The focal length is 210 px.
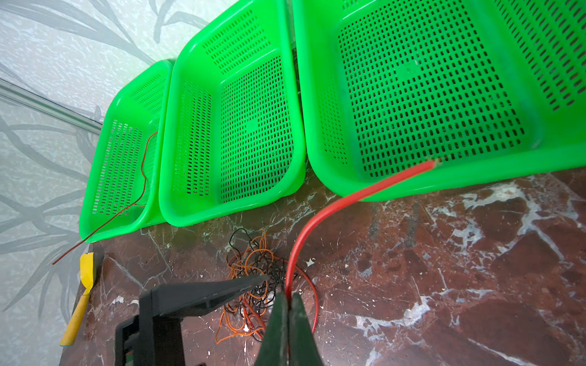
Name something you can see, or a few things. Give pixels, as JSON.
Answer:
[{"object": "red-brown wire", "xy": [90, 235]}, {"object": "red wire", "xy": [319, 218]}]

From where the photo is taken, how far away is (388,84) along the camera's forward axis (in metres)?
0.31

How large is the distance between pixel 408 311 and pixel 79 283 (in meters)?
0.81

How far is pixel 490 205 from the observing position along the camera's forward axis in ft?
0.74

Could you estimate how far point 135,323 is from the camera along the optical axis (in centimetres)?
14.7

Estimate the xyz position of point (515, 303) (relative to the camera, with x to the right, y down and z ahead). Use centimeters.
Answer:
(22.2, 10.7, 19.9)

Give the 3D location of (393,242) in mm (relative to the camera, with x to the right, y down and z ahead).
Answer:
(135, 69, 258)

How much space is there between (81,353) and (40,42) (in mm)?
682

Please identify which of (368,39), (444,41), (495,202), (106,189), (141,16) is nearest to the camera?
(495,202)

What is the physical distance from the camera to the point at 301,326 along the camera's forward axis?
0.07m

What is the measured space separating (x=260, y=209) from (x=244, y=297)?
13.3cm

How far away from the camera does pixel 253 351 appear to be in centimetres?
30.5

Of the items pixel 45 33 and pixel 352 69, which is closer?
pixel 352 69

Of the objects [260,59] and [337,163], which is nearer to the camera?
[337,163]

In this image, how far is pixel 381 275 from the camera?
0.838 ft

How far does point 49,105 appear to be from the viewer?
0.61m

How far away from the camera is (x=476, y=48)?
267mm

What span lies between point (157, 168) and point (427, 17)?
0.49m
